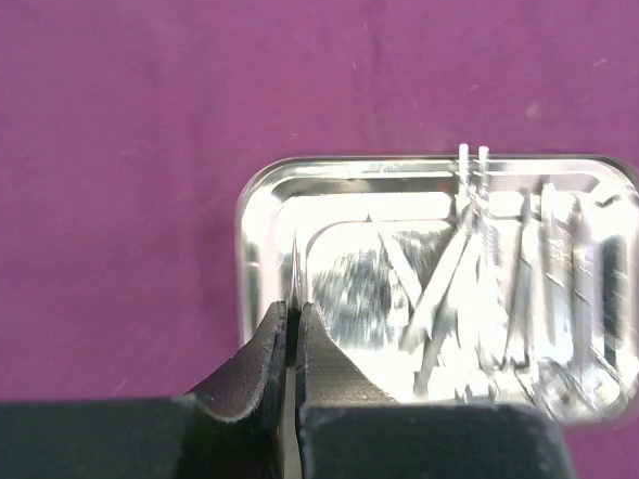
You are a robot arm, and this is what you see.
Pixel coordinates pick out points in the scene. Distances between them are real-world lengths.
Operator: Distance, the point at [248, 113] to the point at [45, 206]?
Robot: A string stretched from the point at [248, 113] to the point at [45, 206] would measure 0.128 metres.
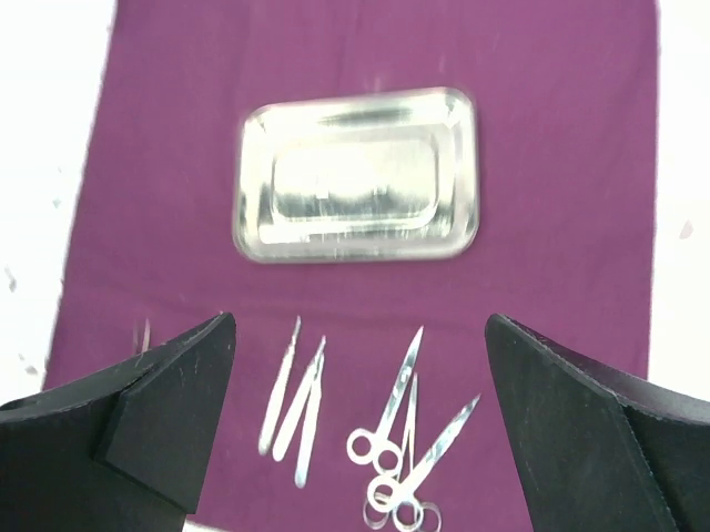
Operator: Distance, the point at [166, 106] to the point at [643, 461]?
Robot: A string stretched from the point at [166, 106] to the point at [643, 461] would measure 0.560 metres.
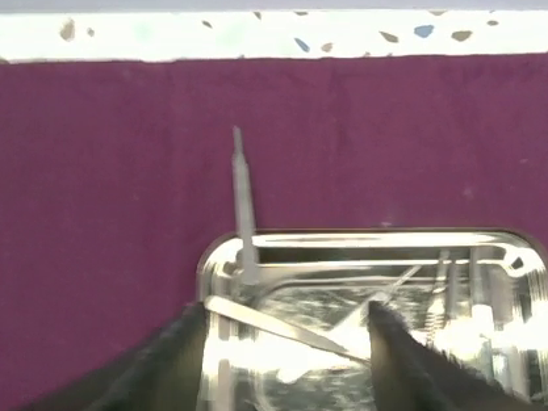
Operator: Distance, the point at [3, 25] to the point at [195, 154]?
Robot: A string stretched from the point at [3, 25] to the point at [195, 154] would measure 0.193 metres.
